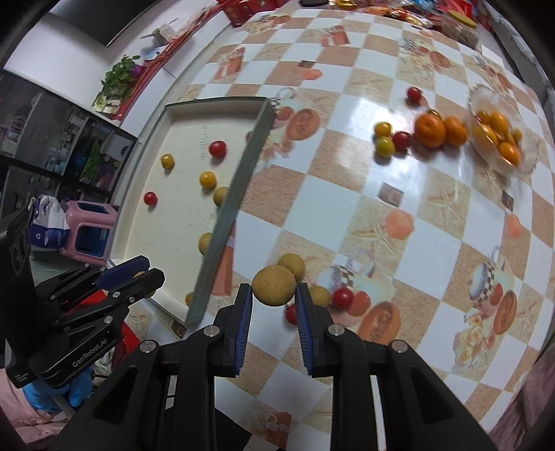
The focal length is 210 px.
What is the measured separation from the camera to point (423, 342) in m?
0.157

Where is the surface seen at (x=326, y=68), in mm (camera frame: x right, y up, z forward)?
(81, 254, 239)

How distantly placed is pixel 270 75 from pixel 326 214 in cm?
25.0

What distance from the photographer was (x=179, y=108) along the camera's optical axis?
29.0 centimetres

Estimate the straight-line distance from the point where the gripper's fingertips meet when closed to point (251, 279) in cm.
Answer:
10.6

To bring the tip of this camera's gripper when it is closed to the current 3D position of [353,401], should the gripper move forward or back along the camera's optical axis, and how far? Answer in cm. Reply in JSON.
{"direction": "back", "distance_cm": 8.6}

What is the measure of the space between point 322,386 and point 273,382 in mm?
56

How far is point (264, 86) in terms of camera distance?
0.887ft

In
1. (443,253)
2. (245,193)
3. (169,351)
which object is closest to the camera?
(169,351)

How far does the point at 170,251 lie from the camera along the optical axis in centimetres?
27.3

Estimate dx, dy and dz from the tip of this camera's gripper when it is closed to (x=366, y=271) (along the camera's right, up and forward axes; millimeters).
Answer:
(90, 3, 63)

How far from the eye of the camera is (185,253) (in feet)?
0.865

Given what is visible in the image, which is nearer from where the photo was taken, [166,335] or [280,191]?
[280,191]

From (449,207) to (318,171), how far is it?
15.3 centimetres

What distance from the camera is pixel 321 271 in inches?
8.16

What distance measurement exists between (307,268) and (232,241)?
3.62 inches

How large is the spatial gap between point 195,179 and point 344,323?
256 millimetres

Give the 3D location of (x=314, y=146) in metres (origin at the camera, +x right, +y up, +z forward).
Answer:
(0.049, 0.104, 0.228)

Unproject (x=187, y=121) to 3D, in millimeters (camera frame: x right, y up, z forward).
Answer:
(-144, 195, 304)

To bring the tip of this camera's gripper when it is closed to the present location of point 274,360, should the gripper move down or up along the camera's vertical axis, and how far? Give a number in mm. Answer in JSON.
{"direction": "down", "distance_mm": 100}

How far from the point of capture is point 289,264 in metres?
0.195

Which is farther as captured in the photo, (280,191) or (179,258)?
(179,258)

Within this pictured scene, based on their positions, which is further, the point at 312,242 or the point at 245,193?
the point at 245,193

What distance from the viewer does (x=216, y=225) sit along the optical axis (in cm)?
21.7

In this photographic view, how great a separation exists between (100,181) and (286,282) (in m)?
1.651

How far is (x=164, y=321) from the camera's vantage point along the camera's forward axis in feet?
0.868

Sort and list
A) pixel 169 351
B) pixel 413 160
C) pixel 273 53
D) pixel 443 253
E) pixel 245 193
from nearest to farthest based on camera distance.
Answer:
1. pixel 169 351
2. pixel 443 253
3. pixel 413 160
4. pixel 245 193
5. pixel 273 53
